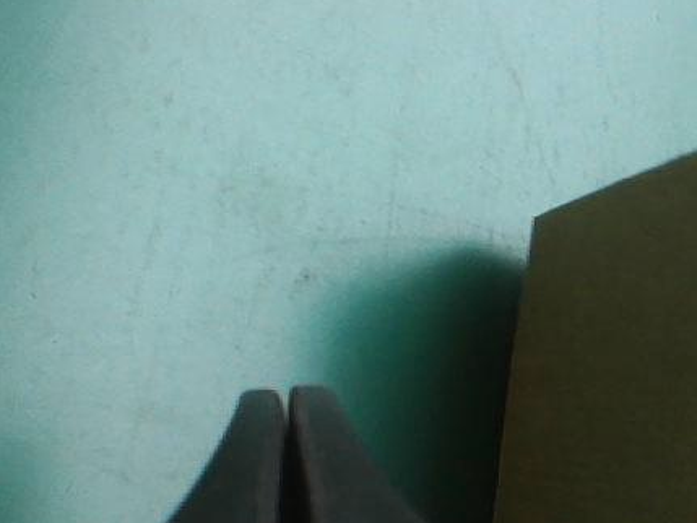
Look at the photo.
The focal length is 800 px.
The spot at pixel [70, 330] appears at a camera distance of 24.6 cm.
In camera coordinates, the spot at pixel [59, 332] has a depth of 24.4 cm.
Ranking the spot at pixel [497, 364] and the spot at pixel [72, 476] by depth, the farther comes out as the spot at pixel [497, 364].
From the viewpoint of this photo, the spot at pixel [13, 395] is 23.3 cm away.
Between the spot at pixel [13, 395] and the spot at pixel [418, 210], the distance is 16.9 cm.
